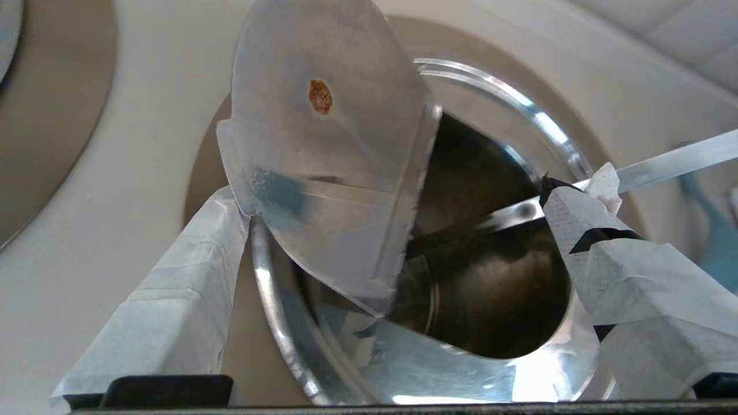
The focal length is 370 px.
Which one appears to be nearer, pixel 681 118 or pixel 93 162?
pixel 93 162

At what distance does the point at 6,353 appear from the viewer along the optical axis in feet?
0.411

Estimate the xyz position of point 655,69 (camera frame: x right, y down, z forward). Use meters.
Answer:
(0.242, -0.119, 0.314)

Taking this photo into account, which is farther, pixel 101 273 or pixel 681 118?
pixel 681 118

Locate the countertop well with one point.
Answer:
(490,277)

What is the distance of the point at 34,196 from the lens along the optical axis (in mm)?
142

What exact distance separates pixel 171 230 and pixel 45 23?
10.5cm

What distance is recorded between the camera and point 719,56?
0.329 meters

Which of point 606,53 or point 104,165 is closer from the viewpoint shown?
point 104,165

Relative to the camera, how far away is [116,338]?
0.065m

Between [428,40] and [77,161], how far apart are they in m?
0.201

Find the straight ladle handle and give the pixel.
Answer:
(663, 164)

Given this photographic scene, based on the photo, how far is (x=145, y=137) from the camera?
16.3cm

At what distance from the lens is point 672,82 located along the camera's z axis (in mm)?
325

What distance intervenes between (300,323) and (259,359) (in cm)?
2.5

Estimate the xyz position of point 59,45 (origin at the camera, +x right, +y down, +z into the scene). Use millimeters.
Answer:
(-135, -71, 159)

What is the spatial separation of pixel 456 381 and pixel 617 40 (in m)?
0.292

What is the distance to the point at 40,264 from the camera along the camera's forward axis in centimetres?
13.7

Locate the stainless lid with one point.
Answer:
[323,144]

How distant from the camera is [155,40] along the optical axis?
0.176 m
